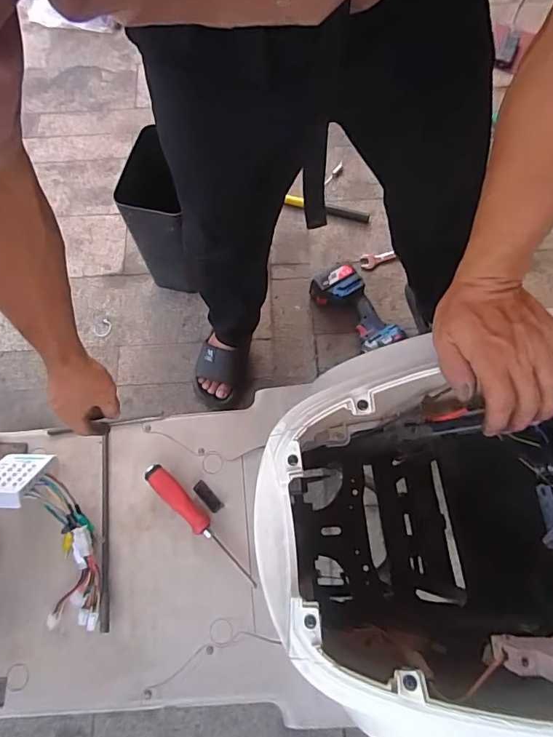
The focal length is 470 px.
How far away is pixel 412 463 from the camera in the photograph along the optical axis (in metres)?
0.80

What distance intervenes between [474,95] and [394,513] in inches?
23.30

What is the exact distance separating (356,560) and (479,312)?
470 mm

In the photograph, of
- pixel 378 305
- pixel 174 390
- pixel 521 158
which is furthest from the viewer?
pixel 378 305

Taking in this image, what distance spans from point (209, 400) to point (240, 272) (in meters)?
0.32

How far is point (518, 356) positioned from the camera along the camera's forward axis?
0.39 metres

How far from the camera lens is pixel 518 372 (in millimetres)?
387

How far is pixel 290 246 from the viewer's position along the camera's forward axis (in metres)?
1.19

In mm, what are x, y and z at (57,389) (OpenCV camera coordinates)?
(-241, 23, 500)

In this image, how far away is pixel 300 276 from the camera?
1.17 metres

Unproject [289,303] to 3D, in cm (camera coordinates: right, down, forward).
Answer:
(2.9, -16.4, 115.0)

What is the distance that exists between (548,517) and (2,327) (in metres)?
1.13

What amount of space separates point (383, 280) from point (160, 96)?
0.75 m

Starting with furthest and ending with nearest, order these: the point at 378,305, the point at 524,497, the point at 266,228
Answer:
the point at 378,305 → the point at 266,228 → the point at 524,497

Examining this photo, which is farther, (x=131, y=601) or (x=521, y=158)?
(x=131, y=601)

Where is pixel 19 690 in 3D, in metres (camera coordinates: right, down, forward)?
(-0.327, 0.406, 0.592)

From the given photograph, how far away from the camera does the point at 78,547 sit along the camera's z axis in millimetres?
604

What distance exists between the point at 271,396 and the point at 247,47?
0.45m

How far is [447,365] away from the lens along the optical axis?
41.0 cm

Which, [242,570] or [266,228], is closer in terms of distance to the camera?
[242,570]

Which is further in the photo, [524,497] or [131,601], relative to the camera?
[131,601]

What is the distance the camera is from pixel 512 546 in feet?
1.79

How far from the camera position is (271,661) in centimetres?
60.2
